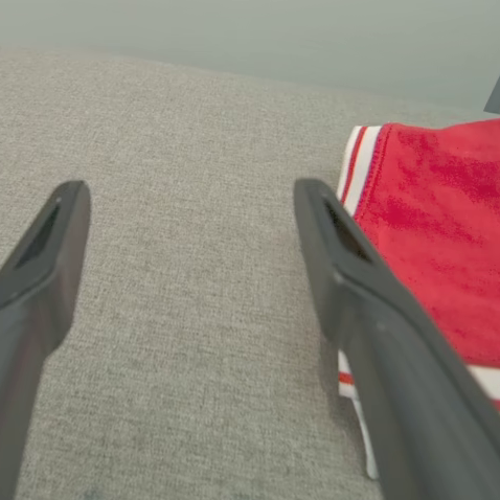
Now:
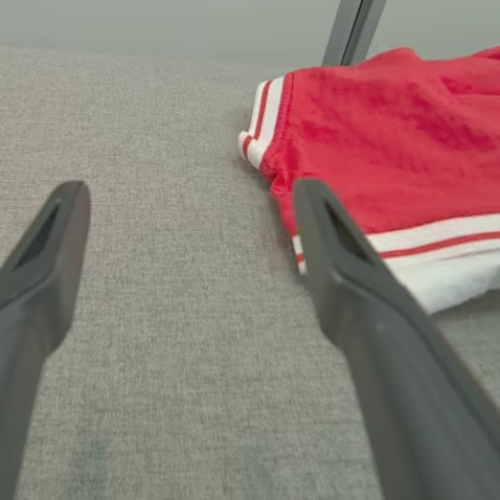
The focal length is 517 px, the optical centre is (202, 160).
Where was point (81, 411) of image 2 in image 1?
[341, 371]
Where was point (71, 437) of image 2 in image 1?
[336, 389]
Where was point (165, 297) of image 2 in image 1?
hidden
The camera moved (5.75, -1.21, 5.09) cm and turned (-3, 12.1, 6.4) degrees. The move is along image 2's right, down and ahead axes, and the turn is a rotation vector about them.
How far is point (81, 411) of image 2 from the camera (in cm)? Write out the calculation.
Match in image 1: (341, 371)
Lens distortion: small
Without the rotation = (341, 371) rotated by (3, -12.1, -6.4) degrees = (247, 323)
Disparity in x = 247 - 81 = 166 px
Pixels from centre = 247 - 202 = 45 px
Depth = (focal length × move right - pixels from centre × move ahead) / disparity = (517 × 5.75 - 45 × 5.09) / 166 = (2972.75 - 229.05) / 166 = 2743.7 / 166 = 16.5 cm
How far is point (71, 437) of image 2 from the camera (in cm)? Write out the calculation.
Match in image 1: (336, 389)
Lens distortion: small
Without the rotation = (336, 389) rotated by (3, -12.1, -6.4) degrees = (244, 340)
Disparity in x = 244 - 71 = 173 px
Pixels from centre = 244 - 202 = 42 px
Depth = (focal length × move right - pixels from centre × move ahead) / disparity = (517 × 5.75 - 42 × 5.09) / 173 = (2972.75 - 213.78) / 173 = 2758.97 / 173 = 15.9 cm
